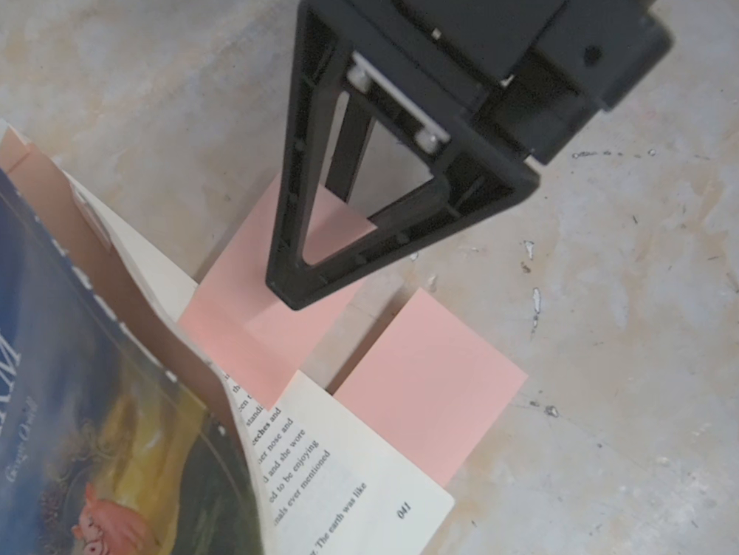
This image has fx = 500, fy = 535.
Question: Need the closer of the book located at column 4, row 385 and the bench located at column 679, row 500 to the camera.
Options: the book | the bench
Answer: the book

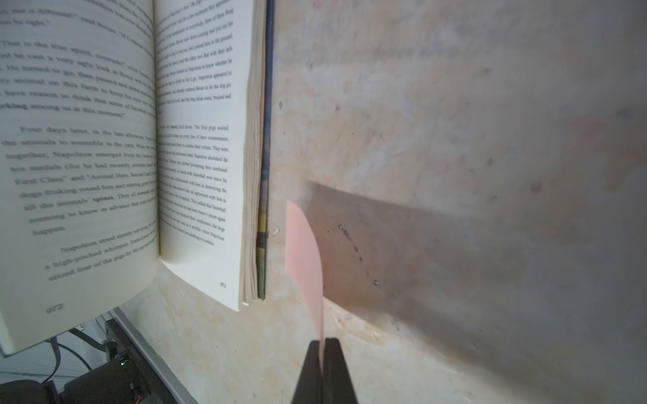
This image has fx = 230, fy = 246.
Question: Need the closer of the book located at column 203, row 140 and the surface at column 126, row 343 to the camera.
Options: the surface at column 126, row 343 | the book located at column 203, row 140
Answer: the book located at column 203, row 140

